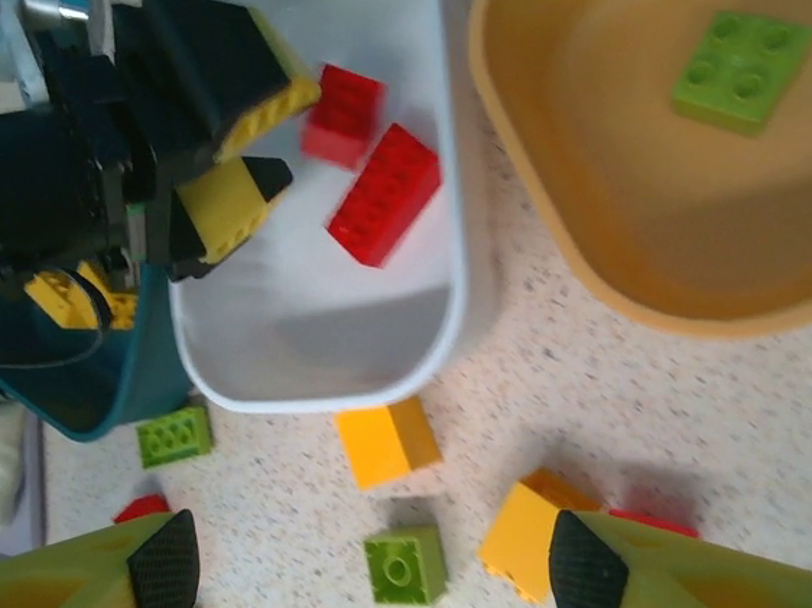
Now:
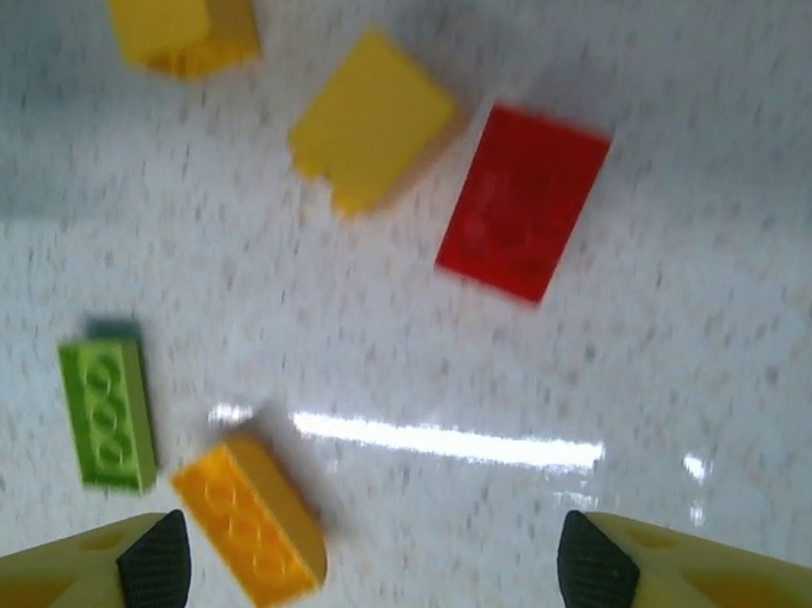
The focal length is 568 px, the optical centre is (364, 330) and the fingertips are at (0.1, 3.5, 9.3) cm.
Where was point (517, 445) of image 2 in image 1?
out of view
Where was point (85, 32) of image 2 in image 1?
[327, 450]
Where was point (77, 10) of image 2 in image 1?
[320, 435]
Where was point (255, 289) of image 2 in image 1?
out of view
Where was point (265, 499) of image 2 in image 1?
out of view
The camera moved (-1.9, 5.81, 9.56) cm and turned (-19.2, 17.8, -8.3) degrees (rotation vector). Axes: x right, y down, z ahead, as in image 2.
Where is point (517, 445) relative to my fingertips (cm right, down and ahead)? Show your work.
Same point in image 1: out of view, so can't triangulate
Depth ≈ 19.2 cm
Right of the camera = (x - centre x) · depth / focal length = (517 - 364) · 19.2 / 568 = 5.2 cm
Down from the camera = (y - centre y) · depth / focal length = (445 - 330) · 19.2 / 568 = 3.9 cm
Offset = (right, down, depth) - fingertips = (5.2, 3.9, 19.2) - (0.1, 3.5, 9.3) = (5.1, 0.4, 9.9) cm
Between the fingers? no
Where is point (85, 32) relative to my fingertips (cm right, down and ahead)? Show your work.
Same point in image 1: (327, 450)
Lens distortion: small
With the camera's turn undone = (327, 450) rotated by (19.2, -17.8, 8.3) degrees = (136, 238)
Disparity in y = 238 - 32 = 206 px
Pixels from centre = 238 - 330 = -92 px
Depth = (focal length · move down - pixels from centre · move ahead) / disparity = (568 · 5.81 - (-92) · 9.56) / 206 = (3300.08 - (-879.52)) / 206 = 4179.6 / 206 = 20.3 cm
Right of the camera ≈ -10.1 cm
Down from the camera ≈ -10.8 cm
Offset = (right, down, depth) - fingertips = (-10.1, -10.8, 20.3) - (0.1, 3.5, 9.3) = (-10.2, -14.3, 11.0) cm
Between the fingers? no
